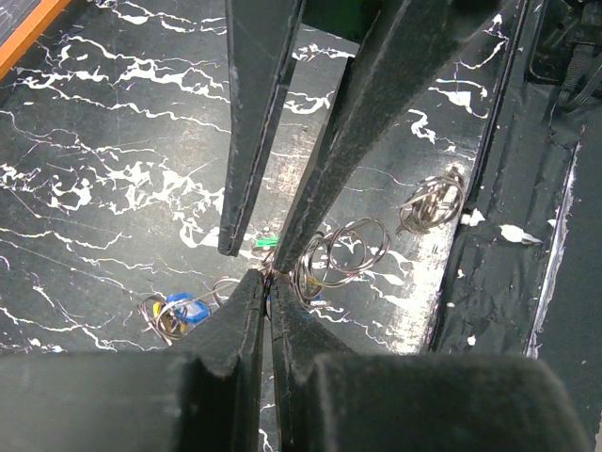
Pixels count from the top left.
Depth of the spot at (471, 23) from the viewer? about 7.8 cm
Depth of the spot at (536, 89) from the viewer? about 35.1 cm
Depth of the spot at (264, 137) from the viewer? about 9.6 cm
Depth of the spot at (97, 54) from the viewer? about 38.4 cm
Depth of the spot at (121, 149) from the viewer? about 36.3 cm
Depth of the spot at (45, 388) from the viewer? about 3.0 cm
